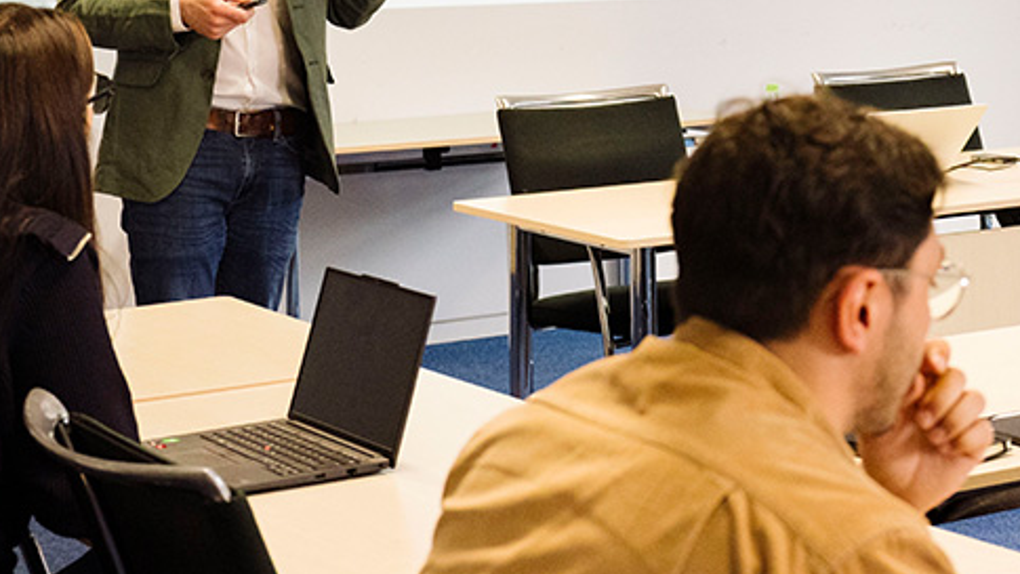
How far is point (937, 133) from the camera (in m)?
4.852
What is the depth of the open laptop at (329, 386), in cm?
274.4
